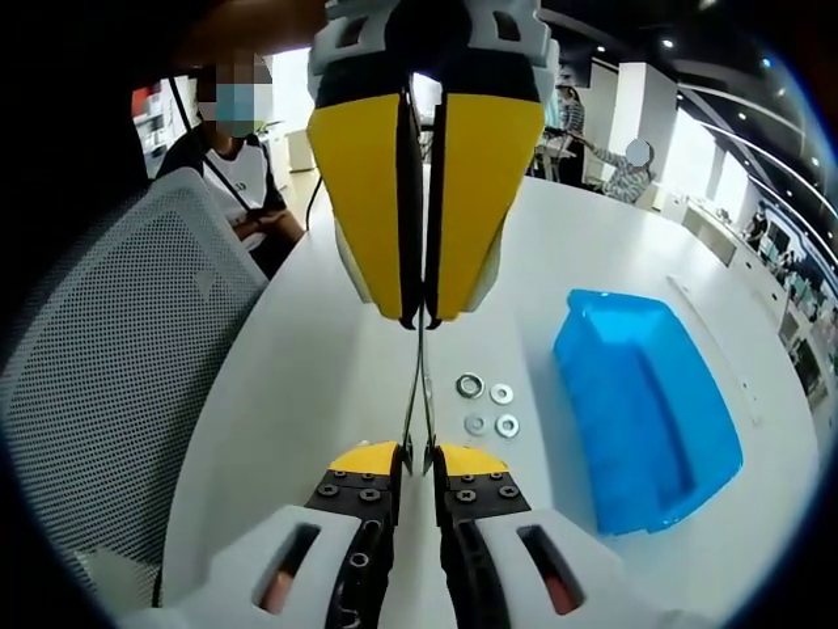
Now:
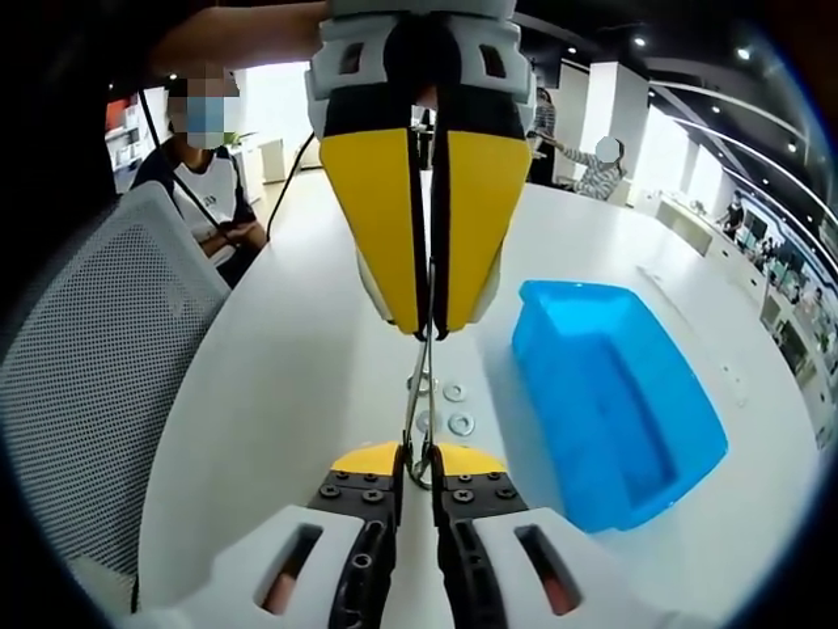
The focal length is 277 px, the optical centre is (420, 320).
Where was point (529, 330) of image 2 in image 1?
[574, 339]
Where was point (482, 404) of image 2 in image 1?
[526, 408]
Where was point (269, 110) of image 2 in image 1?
[296, 99]
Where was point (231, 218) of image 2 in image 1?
[261, 205]
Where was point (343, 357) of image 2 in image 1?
[390, 355]
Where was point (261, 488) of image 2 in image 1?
[305, 487]
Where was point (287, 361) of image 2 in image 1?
[332, 357]
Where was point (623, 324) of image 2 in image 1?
[655, 336]
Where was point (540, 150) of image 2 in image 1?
[569, 149]
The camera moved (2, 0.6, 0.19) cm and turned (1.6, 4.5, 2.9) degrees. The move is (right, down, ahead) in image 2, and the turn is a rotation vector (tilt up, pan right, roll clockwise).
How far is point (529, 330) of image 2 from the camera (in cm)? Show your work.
Same point in image 1: (574, 339)
Lens distortion: too large to triangulate
Estimated depth ≈ 17.5 cm
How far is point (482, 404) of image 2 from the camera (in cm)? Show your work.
Same point in image 1: (526, 408)
Lens distortion: too large to triangulate
Estimated depth ≈ 16.9 cm
